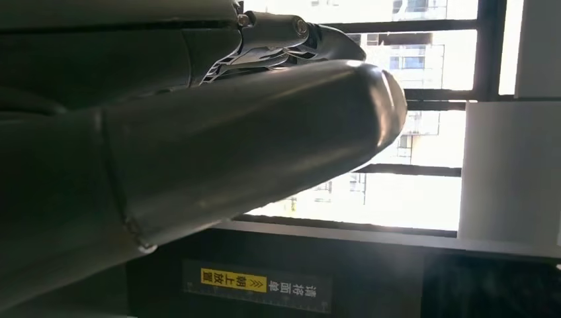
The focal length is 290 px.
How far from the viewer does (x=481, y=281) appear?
1.044ft

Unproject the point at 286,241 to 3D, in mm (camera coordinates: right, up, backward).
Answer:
(6, -102, -363)

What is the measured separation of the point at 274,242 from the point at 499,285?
0.260m

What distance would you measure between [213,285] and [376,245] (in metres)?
0.225

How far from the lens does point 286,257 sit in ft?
1.196

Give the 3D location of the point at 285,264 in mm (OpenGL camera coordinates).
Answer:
(4, -132, -366)

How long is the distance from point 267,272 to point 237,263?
0.042 meters

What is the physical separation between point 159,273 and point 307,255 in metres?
0.220

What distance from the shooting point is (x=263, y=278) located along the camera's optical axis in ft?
1.225

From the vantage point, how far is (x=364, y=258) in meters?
0.344

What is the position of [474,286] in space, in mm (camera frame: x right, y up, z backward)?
(218, -142, -320)

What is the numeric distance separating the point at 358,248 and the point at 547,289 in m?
0.201

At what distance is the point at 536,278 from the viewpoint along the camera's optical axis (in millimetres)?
307

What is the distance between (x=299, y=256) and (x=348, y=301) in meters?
0.081

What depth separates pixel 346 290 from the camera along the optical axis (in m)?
0.351

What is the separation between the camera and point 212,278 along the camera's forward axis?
39.0 cm

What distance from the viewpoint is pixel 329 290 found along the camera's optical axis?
356mm

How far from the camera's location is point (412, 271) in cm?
33.3
